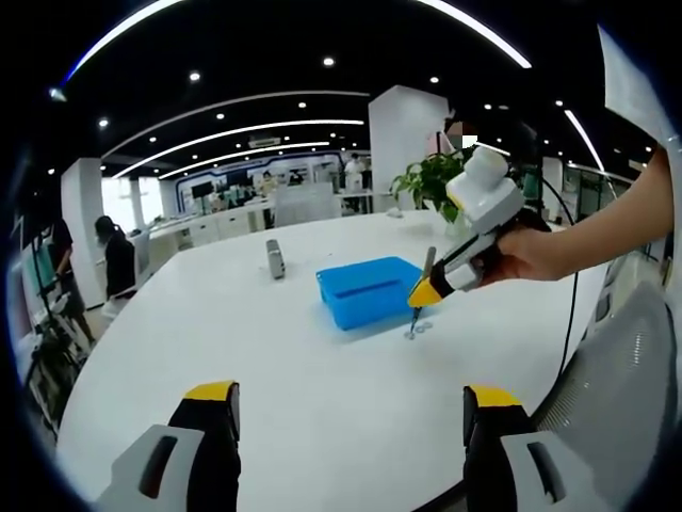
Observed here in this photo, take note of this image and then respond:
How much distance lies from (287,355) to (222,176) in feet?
18.96

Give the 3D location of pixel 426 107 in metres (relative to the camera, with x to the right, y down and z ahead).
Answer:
(1.034, -2.363, 2.383)

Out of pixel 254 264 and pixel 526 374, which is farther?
pixel 254 264

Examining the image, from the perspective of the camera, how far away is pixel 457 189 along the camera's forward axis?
0.20 m

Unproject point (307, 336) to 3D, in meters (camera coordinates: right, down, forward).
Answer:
(-0.068, 0.090, 0.322)

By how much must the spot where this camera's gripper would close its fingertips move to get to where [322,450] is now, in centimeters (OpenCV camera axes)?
(-3.2, 10.3, 4.5)

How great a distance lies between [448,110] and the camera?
245.3 cm

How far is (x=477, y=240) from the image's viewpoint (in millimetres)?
207

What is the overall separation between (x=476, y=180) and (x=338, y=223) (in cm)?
91.1

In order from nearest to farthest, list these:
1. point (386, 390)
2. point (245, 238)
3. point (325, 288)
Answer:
1. point (386, 390)
2. point (325, 288)
3. point (245, 238)

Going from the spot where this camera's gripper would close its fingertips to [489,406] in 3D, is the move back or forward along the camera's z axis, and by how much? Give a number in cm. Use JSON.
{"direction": "back", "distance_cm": 4.5}

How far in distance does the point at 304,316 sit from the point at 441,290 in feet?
0.75

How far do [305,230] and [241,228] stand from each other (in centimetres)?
182.1

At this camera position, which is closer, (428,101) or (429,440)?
(429,440)

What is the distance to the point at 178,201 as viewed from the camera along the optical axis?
436.3cm

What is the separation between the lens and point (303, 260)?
615mm

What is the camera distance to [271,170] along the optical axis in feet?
15.21

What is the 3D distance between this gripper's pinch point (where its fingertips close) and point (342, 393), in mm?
132

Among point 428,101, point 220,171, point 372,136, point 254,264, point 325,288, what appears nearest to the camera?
point 325,288

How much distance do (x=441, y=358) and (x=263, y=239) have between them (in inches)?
33.35

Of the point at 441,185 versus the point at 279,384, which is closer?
the point at 279,384

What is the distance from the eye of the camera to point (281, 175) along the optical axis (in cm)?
470.7

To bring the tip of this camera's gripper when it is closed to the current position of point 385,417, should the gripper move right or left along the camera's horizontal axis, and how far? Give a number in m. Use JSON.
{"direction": "right", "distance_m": 0.029}

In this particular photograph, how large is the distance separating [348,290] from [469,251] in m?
0.26

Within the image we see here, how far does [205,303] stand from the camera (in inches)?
16.58

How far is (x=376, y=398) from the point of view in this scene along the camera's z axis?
0.710ft

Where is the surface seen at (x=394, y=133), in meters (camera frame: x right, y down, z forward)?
(0.588, -1.994, 2.678)
